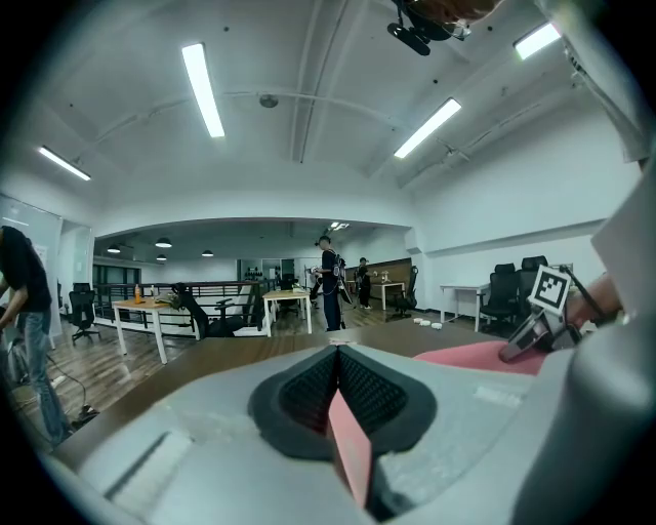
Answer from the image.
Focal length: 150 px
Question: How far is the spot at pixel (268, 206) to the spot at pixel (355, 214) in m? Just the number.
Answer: 1.64

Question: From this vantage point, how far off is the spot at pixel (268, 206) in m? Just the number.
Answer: 2.51

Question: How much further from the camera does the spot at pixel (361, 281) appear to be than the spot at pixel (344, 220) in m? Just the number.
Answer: 1.43

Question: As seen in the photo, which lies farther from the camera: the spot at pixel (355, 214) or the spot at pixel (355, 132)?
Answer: spot at pixel (355, 214)

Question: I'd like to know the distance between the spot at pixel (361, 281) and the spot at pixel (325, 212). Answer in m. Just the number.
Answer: 2.36

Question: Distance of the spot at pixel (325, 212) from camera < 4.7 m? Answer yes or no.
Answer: yes

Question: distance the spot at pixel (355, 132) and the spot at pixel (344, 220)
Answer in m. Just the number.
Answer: 1.59

